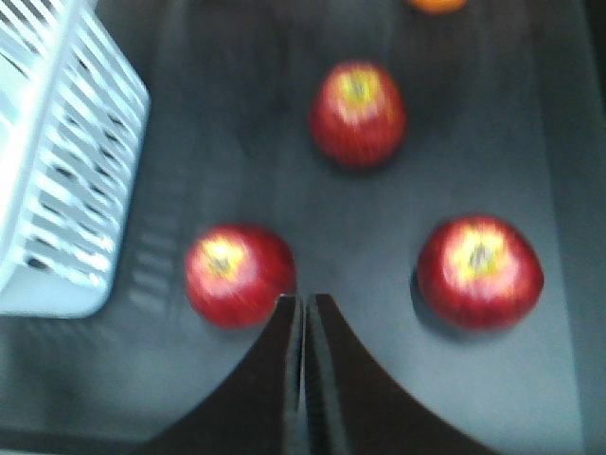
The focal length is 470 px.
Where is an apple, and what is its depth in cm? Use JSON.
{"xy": [478, 269], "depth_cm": 27.4}
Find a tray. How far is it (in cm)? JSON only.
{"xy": [497, 80], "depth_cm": 39.3}
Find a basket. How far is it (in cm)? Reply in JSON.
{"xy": [74, 101], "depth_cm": 31.1}
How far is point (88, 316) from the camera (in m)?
0.386
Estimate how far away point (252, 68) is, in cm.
44.3
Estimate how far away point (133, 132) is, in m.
0.397
